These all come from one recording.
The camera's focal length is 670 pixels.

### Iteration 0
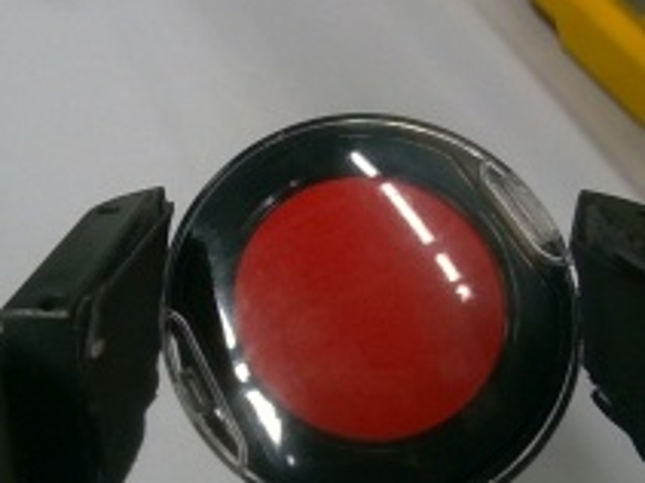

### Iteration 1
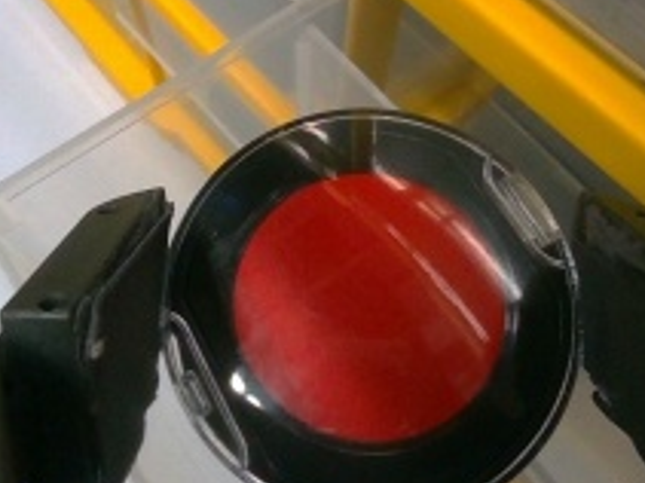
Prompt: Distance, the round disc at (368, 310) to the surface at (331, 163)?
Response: About 2.1 cm.

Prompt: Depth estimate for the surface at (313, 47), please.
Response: About 12.4 cm.

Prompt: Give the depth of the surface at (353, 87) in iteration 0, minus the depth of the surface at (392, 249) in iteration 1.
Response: 18.2 cm.

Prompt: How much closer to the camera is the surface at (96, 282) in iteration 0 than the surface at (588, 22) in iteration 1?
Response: 2.9 cm.

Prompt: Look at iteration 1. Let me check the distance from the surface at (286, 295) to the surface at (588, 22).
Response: About 6.1 cm.

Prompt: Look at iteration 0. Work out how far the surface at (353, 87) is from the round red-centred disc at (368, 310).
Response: About 19.9 cm.

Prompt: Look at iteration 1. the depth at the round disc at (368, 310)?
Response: About 8.2 cm.

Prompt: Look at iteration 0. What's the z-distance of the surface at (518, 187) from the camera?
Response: About 8.7 cm.

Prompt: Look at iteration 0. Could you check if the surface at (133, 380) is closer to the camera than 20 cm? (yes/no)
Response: Yes.

